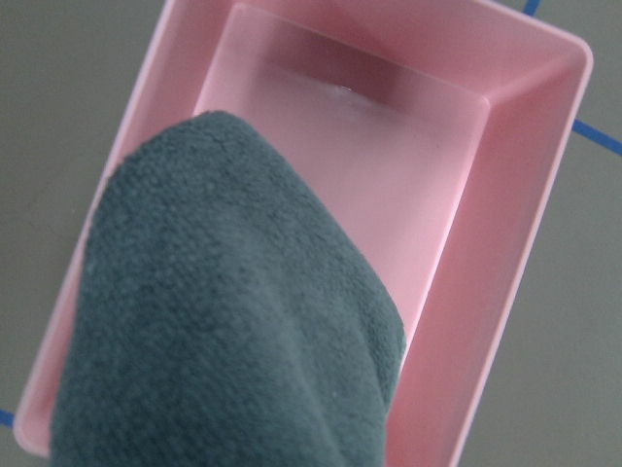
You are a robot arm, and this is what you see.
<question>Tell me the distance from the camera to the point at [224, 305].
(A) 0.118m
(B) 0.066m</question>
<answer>(A) 0.118m</answer>
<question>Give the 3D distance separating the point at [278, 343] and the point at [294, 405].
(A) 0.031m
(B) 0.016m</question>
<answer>(B) 0.016m</answer>
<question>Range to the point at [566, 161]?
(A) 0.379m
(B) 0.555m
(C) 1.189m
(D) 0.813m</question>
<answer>(A) 0.379m</answer>
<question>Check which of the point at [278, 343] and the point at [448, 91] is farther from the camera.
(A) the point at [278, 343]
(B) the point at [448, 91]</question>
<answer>(B) the point at [448, 91]</answer>
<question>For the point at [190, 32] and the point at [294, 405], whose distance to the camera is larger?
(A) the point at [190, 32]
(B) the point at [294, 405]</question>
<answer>(A) the point at [190, 32]</answer>
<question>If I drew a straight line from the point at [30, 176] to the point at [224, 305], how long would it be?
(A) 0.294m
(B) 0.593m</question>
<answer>(A) 0.294m</answer>
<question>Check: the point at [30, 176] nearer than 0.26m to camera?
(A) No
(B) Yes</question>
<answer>(A) No</answer>
